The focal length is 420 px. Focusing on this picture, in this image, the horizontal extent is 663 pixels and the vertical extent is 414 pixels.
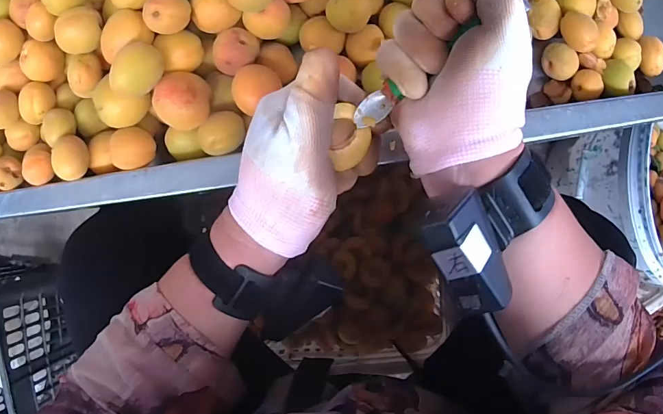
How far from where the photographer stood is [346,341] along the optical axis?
1.807 ft

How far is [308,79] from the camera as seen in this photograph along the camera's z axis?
0.223 meters

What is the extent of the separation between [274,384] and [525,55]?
13.51 inches

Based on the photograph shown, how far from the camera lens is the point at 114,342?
0.826 feet

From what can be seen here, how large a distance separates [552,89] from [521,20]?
19.1cm

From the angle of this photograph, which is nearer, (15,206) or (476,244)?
(476,244)

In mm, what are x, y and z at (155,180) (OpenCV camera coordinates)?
(-143, -20, 323)

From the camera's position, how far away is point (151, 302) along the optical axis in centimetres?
25.8

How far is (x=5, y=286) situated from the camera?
55.8 cm

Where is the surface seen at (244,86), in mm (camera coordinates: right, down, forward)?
(-67, -93, 311)

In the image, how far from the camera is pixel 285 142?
0.223 meters

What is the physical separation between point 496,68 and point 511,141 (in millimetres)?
40

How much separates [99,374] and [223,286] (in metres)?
0.114

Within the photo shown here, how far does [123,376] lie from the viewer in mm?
239

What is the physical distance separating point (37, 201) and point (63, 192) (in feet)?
0.119

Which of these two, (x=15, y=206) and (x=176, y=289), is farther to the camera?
(x=15, y=206)

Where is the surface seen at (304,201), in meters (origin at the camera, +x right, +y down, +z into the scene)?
(-0.015, -0.003, 0.232)

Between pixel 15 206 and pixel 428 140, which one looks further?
pixel 15 206

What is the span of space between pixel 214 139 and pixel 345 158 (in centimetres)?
11.7

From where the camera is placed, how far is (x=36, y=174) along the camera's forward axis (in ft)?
1.051

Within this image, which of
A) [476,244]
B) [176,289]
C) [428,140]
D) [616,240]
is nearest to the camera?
[476,244]

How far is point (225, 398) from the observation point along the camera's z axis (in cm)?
28.8

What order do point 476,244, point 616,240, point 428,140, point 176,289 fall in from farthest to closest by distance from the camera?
1. point 616,240
2. point 176,289
3. point 428,140
4. point 476,244
